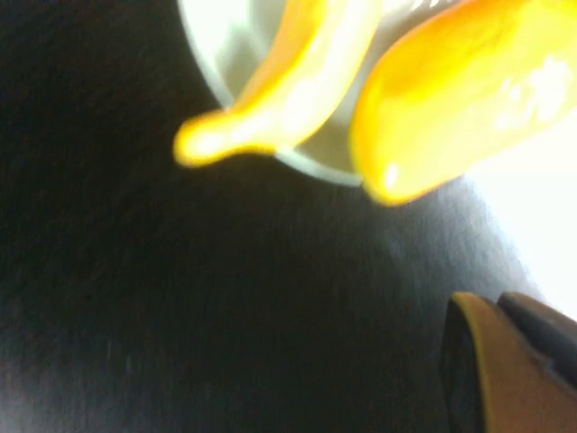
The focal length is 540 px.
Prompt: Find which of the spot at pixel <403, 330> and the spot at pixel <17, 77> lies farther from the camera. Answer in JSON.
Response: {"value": "spot at pixel <403, 330>"}

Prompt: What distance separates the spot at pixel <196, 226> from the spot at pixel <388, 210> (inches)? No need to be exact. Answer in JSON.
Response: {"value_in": 4}

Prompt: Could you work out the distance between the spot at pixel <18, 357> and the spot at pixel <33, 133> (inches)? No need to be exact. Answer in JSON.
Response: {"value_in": 4}

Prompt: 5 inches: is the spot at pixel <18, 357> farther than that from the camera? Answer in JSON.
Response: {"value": true}

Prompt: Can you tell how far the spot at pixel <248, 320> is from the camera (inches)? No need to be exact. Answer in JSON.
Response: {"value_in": 10}

